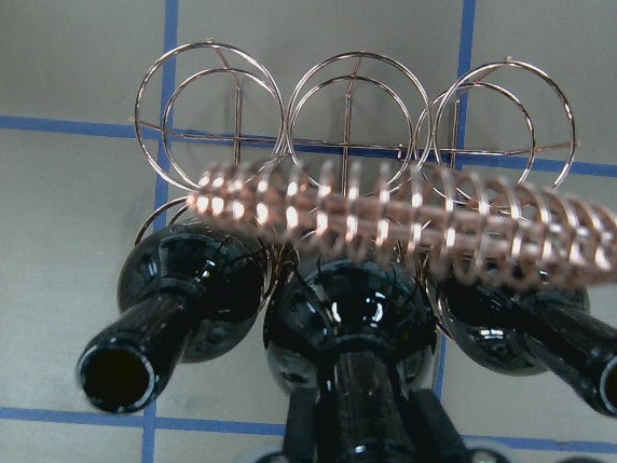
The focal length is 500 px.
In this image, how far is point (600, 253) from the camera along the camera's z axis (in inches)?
6.47

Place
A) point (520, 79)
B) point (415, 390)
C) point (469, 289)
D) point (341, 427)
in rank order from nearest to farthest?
point (341, 427) → point (415, 390) → point (469, 289) → point (520, 79)

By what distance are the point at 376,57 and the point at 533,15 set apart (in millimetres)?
132

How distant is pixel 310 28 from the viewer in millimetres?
394

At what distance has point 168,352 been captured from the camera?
0.173m

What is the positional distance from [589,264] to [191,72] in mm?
329

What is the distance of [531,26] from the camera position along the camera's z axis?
0.392 meters

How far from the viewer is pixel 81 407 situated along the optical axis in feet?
1.378

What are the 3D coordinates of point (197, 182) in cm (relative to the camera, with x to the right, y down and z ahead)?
(-8.8, -3.9, 40.3)

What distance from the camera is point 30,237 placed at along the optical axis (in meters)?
0.410

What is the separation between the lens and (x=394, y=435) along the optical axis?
0.121 m

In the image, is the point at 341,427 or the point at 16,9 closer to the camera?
the point at 341,427

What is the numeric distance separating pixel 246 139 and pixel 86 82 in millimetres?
133

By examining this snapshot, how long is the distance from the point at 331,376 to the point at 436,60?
31.4 cm

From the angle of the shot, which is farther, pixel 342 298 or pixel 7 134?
pixel 7 134

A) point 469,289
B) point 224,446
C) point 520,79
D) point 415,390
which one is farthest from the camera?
point 224,446

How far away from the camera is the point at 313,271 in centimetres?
20.4

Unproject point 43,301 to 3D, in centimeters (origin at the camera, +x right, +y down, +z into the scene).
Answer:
(-21.5, 5.7, 41.4)

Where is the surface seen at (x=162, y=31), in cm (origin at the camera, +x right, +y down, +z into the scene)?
(-11.4, -15.7, 39.6)

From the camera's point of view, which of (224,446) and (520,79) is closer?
(520,79)

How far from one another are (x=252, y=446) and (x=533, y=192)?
339 mm

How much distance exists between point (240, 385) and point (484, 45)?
0.341 meters

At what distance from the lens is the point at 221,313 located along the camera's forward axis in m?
0.237
